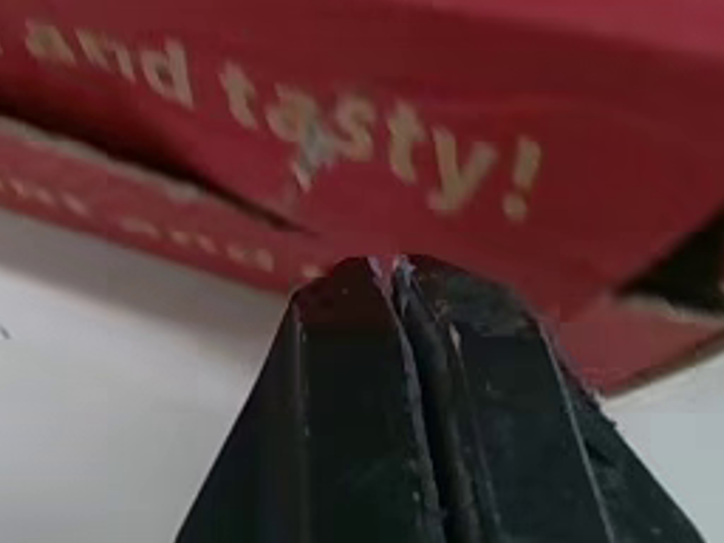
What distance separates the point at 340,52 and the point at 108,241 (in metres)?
0.086

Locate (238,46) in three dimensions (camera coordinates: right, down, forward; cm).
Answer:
(-1.2, -2.2, 10.7)

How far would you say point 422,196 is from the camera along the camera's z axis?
116 millimetres

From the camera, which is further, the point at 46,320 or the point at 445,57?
the point at 46,320

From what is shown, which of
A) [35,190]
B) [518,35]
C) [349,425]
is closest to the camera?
[349,425]

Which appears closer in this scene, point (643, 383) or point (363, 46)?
point (363, 46)

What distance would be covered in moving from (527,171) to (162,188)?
49 mm

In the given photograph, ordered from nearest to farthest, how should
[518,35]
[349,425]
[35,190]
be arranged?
1. [349,425]
2. [518,35]
3. [35,190]

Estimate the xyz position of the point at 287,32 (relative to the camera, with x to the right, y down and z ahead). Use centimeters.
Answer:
(-0.7, -2.2, 10.2)

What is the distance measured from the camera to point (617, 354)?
0.458ft

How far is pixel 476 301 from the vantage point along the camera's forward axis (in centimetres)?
8.3

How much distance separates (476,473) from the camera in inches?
2.60

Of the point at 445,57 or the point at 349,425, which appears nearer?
the point at 349,425

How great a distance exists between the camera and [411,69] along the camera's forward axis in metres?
0.102

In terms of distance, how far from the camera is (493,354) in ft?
0.248

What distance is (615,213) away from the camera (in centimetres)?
11.0

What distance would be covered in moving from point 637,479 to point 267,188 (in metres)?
0.069

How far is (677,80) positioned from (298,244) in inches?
2.38

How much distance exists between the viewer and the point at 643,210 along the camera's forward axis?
109 mm

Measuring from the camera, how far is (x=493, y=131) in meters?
0.106

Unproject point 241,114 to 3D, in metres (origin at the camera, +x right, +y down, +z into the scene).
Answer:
(-0.013, -0.017, 0.118)

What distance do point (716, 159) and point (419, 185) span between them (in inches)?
1.17

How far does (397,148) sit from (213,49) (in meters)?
0.021
